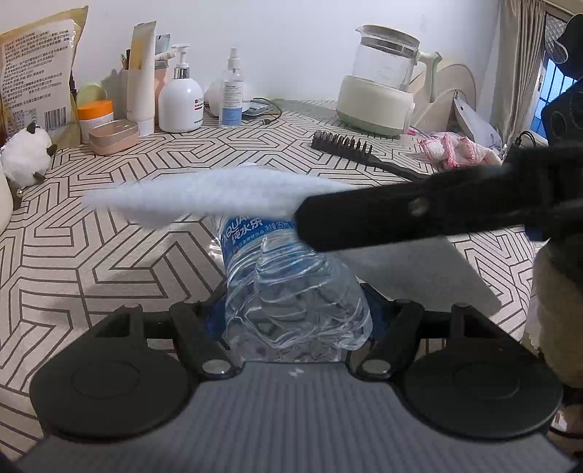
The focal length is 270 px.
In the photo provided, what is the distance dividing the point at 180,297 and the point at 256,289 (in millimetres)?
86

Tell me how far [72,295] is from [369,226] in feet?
0.621

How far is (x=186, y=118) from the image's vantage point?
0.373 m

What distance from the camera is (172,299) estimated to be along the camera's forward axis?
156 mm

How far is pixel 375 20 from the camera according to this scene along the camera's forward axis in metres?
0.607

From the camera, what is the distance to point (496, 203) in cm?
5.4

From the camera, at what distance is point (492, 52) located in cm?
79.7

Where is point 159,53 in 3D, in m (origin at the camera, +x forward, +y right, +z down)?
(0.335, -0.229, -0.287)

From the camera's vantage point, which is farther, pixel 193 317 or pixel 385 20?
pixel 385 20

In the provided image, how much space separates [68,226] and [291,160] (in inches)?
10.82

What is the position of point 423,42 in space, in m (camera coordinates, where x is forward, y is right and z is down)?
(0.686, 0.410, -0.623)

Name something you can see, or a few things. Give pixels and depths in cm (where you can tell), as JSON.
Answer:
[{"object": "spray bottle", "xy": [231, 95], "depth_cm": 39.7}, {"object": "tabletop", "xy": [109, 261], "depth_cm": 16.6}, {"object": "small plush toy", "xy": [26, 159]}, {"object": "white cloth", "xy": [218, 196]}, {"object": "printed food bag", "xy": [36, 72]}, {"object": "glass kettle", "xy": [382, 80]}]

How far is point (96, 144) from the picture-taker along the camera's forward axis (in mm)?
292

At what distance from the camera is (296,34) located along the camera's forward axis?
1.855ft

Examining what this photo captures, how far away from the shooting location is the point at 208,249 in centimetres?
19.9

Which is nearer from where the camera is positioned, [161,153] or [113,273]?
[113,273]

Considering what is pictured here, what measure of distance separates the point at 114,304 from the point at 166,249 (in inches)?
2.40

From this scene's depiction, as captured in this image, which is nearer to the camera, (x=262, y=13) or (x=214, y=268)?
(x=214, y=268)
